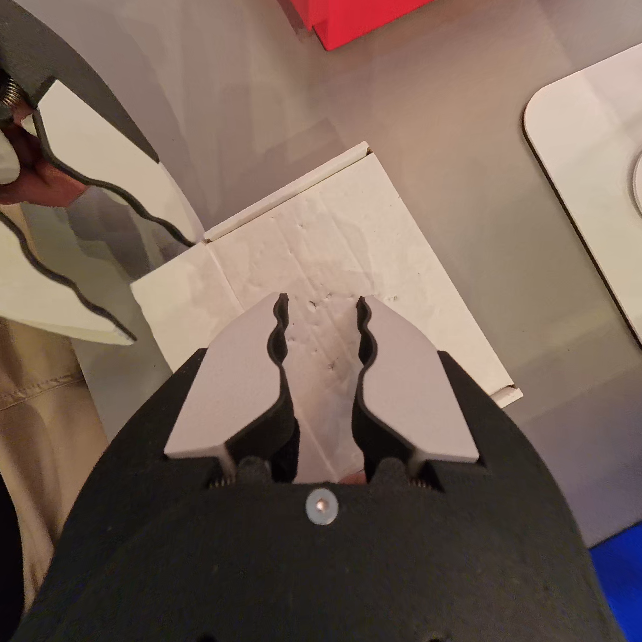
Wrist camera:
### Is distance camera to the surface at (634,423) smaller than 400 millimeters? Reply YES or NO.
YES

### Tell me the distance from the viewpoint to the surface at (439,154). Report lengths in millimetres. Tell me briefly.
Roughly 204 millimeters.

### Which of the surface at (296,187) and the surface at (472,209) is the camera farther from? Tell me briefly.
The surface at (472,209) is the more distant one.

